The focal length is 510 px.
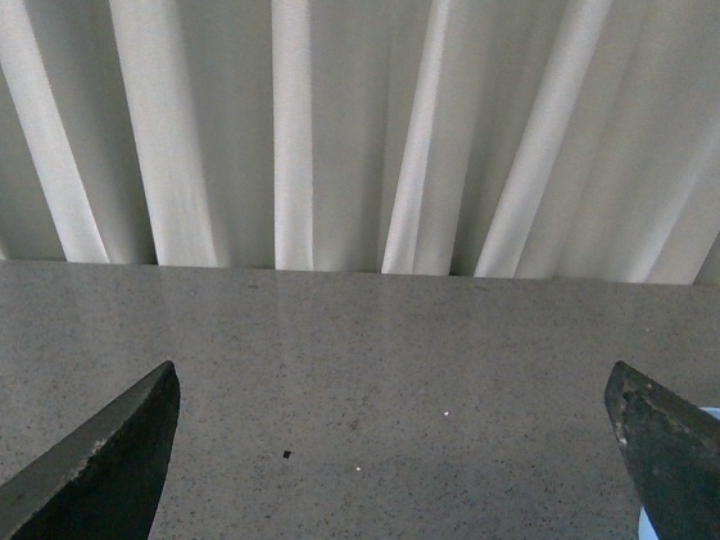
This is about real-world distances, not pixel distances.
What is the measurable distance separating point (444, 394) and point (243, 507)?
206 mm

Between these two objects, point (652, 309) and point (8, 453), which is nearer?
point (8, 453)

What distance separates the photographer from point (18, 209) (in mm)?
645

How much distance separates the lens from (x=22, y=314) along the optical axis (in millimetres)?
556

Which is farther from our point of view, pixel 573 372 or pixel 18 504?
pixel 573 372

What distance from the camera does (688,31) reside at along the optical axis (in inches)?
20.10

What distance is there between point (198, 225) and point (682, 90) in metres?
0.553

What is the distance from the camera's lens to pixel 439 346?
1.765ft

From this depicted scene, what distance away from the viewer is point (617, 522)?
0.375 m

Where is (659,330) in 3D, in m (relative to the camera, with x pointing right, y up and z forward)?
(0.334, -0.068, 0.581)

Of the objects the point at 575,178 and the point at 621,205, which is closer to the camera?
the point at 575,178

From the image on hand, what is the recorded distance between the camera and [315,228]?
615 mm

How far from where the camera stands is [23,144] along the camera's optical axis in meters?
0.583

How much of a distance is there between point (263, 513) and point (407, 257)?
1.177ft

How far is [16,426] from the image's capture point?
1.388 ft

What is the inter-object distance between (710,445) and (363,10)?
503 millimetres

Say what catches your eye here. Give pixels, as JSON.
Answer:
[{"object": "blue cup", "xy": [650, 539]}]

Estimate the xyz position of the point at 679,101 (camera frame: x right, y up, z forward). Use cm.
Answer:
(33.7, 17.8, 55.2)
